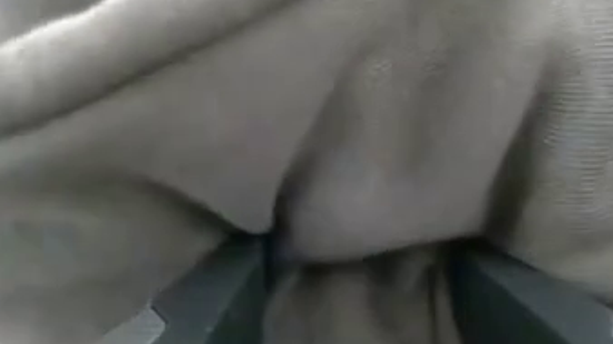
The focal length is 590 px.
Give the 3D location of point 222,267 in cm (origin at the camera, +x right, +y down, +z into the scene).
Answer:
(-1.3, 1.4, 8.8)

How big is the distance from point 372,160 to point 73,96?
4.5 cm

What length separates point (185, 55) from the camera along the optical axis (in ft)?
0.273

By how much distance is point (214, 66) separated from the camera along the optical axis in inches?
3.32

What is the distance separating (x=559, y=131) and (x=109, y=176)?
0.223 ft

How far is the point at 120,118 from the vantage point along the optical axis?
0.280 ft

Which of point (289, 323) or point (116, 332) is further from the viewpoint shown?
point (289, 323)

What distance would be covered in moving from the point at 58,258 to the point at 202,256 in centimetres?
2.3

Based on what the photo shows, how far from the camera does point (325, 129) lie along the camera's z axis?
9.1 cm

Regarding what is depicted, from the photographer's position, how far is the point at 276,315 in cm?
10.4

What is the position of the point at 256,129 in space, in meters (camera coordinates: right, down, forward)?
(-0.008, -0.006, 0.089)

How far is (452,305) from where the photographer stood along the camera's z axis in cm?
10.4

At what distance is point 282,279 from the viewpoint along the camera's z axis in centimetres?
10.4

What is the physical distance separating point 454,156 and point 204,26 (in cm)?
4.2

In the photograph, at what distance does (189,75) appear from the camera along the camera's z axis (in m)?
0.085

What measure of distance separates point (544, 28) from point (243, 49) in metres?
0.044

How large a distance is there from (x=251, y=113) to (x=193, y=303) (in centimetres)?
2.9

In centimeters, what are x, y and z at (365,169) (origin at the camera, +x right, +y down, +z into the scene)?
(0.9, 0.0, 9.1)

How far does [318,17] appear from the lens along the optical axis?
8.3cm
